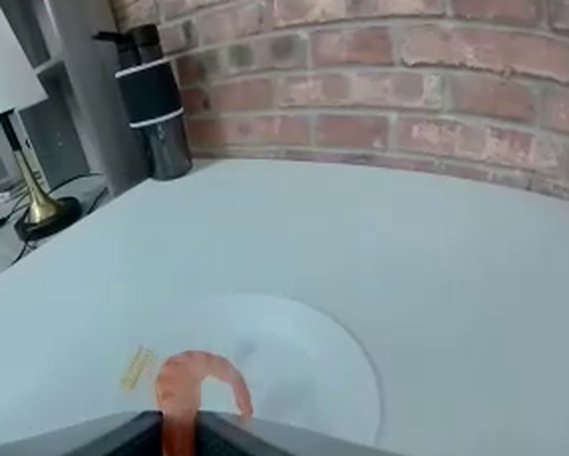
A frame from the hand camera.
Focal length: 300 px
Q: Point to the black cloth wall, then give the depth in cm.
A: I can't tell, because I don't see any black cloth wall.
